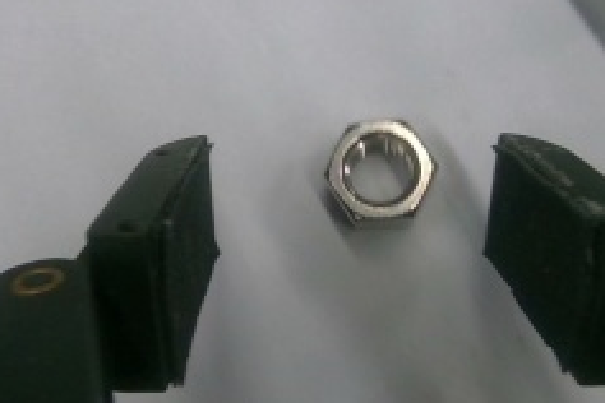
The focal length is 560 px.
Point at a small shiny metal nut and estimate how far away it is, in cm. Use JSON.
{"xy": [384, 136], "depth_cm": 11.7}
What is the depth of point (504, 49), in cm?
12.6
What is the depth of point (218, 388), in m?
0.119
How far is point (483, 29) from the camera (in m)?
0.127
